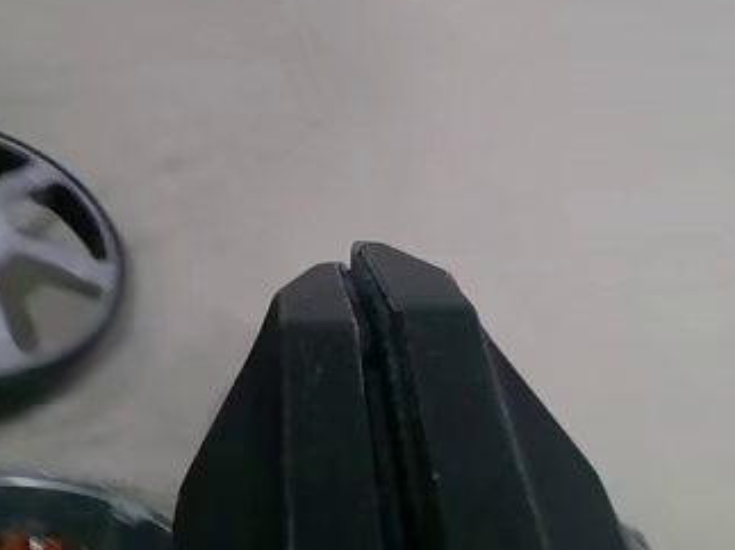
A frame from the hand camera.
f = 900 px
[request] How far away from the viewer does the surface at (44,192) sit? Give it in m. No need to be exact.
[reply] 0.21
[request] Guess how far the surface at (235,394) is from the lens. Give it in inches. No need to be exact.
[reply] 3
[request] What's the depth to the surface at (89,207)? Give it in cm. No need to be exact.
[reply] 22
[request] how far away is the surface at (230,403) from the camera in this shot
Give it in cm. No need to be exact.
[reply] 7
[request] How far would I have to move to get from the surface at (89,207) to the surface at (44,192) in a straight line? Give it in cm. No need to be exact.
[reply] 1
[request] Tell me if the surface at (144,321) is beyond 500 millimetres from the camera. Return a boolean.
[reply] False
